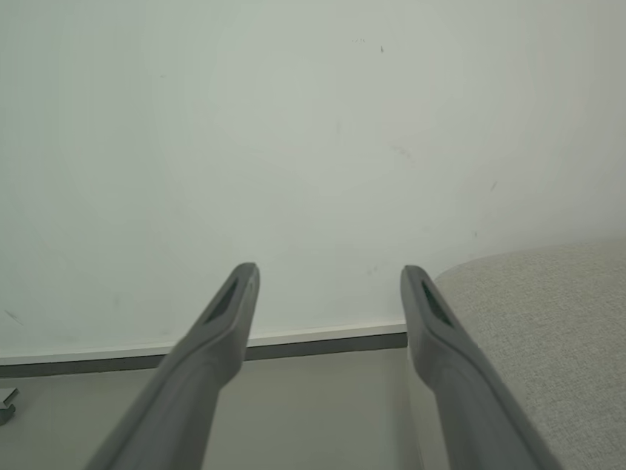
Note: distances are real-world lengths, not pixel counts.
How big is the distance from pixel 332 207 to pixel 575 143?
0.427m

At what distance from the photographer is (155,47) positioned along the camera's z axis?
0.592 meters

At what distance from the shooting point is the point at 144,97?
624 mm

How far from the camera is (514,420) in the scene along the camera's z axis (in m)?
0.059

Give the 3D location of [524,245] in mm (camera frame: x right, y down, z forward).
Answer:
(397, 18, 659)

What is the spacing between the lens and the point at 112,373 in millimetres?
871

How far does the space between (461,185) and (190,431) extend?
0.645 m

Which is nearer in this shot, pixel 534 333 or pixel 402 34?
pixel 534 333

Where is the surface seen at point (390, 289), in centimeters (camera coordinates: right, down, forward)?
(15.6, 11.2, 73.2)

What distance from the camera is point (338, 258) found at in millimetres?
713

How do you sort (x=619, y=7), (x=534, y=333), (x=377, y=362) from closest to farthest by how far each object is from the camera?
(x=534, y=333)
(x=619, y=7)
(x=377, y=362)

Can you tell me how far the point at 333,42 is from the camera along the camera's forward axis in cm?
56.5

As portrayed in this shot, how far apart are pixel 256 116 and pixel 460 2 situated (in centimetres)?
35.4

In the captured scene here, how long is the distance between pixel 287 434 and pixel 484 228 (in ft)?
1.718

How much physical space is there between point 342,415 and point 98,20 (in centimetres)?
77.7

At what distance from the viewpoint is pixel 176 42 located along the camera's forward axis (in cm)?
58.7

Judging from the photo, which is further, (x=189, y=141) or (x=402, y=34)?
(x=189, y=141)

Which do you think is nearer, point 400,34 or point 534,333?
point 534,333

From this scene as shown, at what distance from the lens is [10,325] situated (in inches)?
33.53

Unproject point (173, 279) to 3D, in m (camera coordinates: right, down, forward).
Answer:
(-0.289, 0.092, 0.764)

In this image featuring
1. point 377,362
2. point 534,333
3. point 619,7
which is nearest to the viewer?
point 534,333

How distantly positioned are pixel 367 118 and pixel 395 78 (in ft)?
0.242

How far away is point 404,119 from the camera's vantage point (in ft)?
1.962
